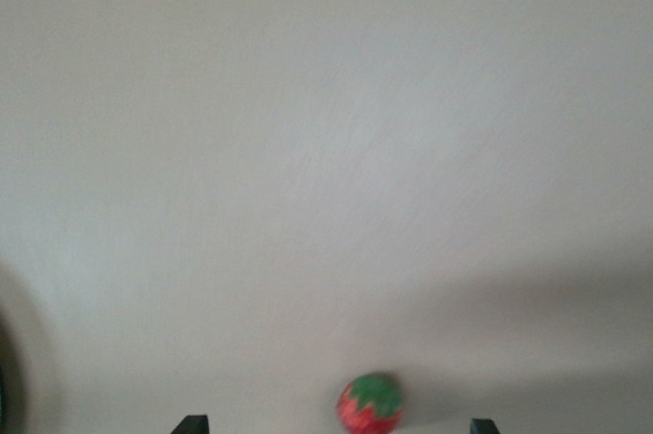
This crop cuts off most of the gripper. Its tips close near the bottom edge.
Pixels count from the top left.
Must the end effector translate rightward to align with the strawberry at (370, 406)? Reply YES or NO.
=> YES.
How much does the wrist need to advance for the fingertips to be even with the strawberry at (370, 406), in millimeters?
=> Estimated 55 millimeters.
